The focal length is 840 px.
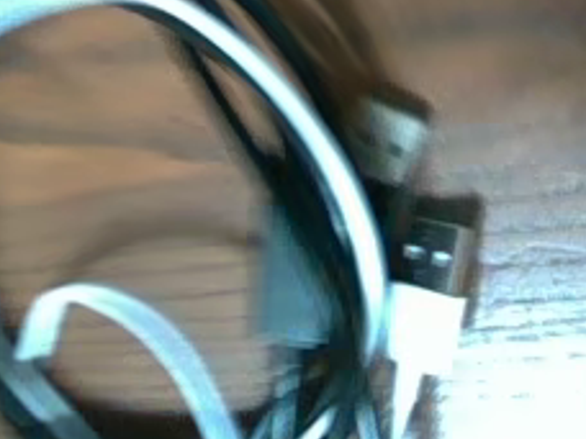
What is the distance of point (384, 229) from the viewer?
15.8 centimetres

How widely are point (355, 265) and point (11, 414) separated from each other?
115mm

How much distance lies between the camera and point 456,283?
155 mm

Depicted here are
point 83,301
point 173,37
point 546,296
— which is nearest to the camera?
point 546,296

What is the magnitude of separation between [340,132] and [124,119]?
0.051m

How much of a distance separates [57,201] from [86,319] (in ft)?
0.097

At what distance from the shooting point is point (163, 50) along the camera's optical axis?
0.577 feet

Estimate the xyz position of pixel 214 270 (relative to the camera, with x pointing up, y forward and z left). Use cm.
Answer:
(-1.1, 18.1, 1.7)

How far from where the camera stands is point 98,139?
188 mm

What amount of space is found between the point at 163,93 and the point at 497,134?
2.73 inches

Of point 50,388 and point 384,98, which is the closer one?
point 384,98

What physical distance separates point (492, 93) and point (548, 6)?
0.053 ft

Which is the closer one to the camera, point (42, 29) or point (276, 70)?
point (276, 70)

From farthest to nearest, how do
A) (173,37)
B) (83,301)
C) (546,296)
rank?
(83,301) → (173,37) → (546,296)

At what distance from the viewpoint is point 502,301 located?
0.155m

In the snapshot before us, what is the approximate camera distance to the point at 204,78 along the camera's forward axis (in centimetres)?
17.3

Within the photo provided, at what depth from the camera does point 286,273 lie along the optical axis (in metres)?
0.162

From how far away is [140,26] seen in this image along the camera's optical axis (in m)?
0.177

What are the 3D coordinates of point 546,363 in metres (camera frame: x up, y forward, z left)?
(-0.026, 0.154, -0.045)

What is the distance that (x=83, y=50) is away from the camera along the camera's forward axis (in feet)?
0.606

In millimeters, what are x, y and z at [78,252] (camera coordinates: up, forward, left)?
(-8, 197, 52)

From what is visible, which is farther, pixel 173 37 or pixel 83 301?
pixel 83 301

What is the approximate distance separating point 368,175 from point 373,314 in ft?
0.085
